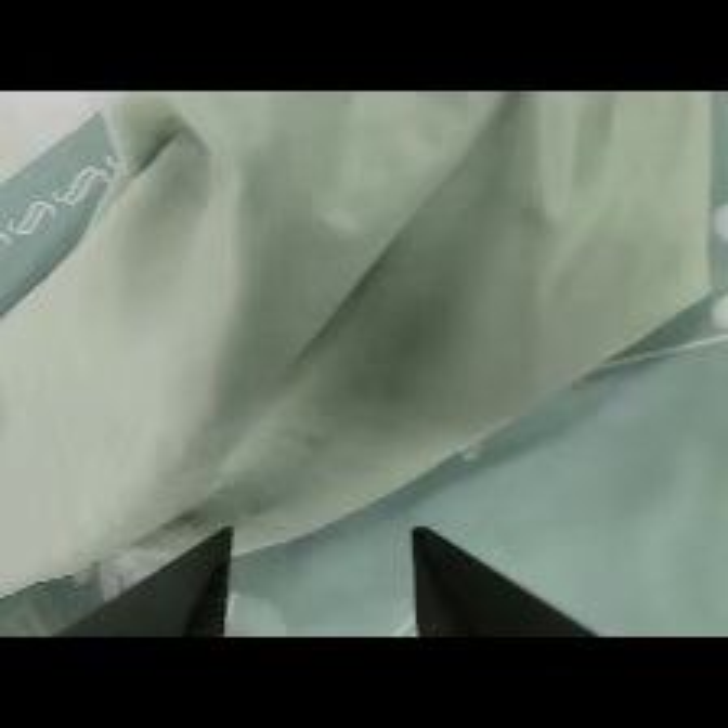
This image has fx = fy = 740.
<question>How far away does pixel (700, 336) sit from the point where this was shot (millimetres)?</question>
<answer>About 185 millimetres from the camera.</answer>
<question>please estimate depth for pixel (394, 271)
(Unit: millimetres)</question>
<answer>218 millimetres, roughly.</answer>
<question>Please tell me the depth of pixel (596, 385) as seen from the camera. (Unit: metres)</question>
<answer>Depth: 0.203 metres.</answer>
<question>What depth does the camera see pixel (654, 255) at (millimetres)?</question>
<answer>Around 186 millimetres.</answer>
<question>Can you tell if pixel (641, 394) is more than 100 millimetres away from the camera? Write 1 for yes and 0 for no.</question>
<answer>1</answer>
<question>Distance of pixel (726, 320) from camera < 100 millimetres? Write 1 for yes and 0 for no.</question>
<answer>0</answer>
